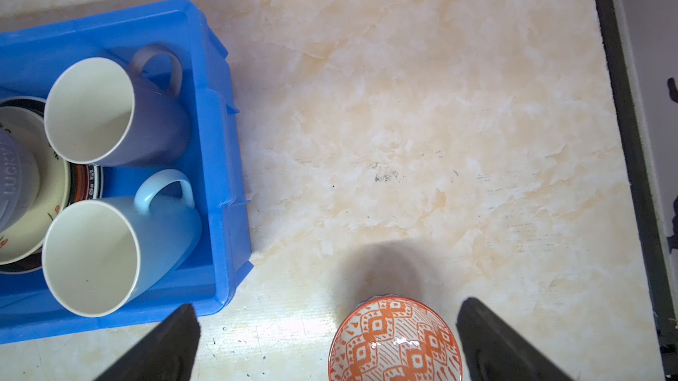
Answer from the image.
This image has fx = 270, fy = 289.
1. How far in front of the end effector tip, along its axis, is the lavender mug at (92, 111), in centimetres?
roughly 19.6 centimetres
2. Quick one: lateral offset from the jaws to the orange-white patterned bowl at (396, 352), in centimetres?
right 7.2 centimetres
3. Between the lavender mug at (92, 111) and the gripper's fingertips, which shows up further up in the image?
the lavender mug at (92, 111)
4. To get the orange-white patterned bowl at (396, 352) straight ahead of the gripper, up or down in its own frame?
down
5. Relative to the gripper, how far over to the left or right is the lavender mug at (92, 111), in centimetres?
left 22.8 centimetres
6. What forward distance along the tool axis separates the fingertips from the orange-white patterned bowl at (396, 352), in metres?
roughly 0.106 metres
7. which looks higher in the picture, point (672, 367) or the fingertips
the fingertips
